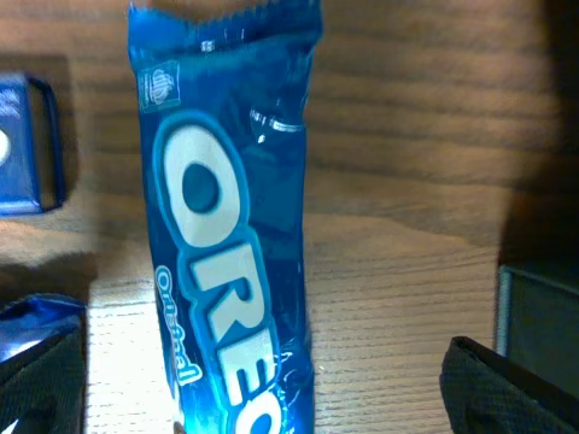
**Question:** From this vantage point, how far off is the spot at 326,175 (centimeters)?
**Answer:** around 14 cm

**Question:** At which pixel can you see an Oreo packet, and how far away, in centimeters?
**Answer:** 226,217, 9 cm

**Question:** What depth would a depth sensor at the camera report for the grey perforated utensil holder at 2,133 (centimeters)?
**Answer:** I don't see the grey perforated utensil holder anywhere in the frame.

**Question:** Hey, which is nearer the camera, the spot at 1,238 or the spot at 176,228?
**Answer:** the spot at 176,228

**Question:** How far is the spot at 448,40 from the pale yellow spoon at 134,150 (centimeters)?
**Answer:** I'd need a view that shows the pale yellow spoon, and this one doesn't.

